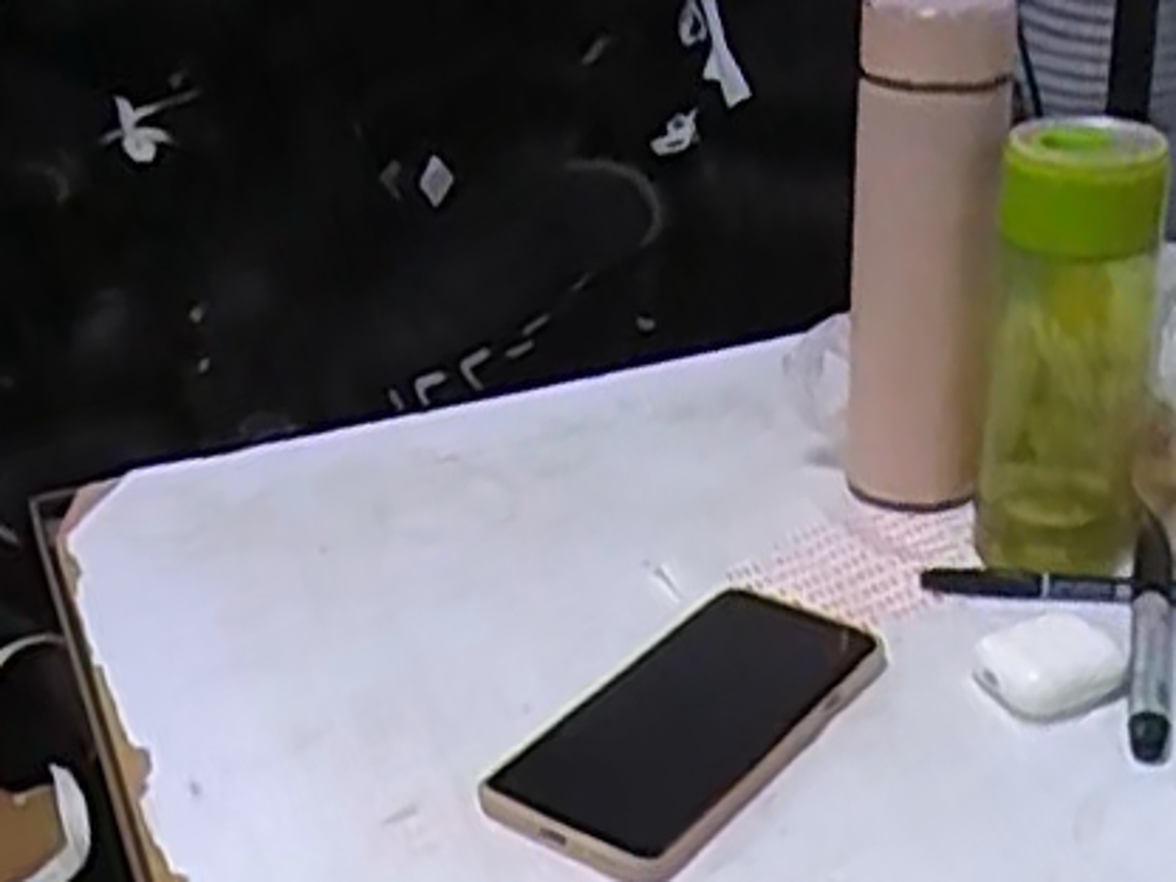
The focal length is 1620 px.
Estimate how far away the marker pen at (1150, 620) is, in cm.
63.5
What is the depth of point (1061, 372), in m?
0.645
